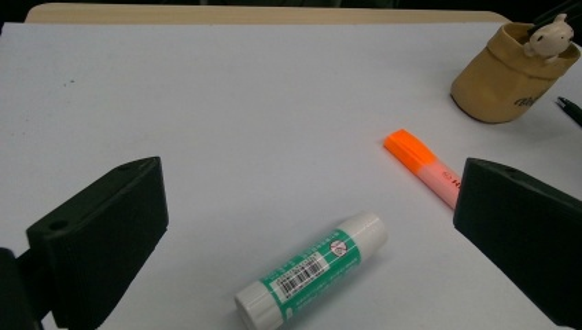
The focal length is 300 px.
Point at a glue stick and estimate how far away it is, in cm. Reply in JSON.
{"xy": [277, 294], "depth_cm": 15.0}
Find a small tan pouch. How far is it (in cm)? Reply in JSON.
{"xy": [505, 79], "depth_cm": 28.1}
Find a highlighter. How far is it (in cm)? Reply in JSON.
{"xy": [405, 146], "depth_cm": 25.5}
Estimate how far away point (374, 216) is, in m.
0.189
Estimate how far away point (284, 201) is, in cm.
21.5
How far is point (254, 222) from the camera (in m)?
0.200
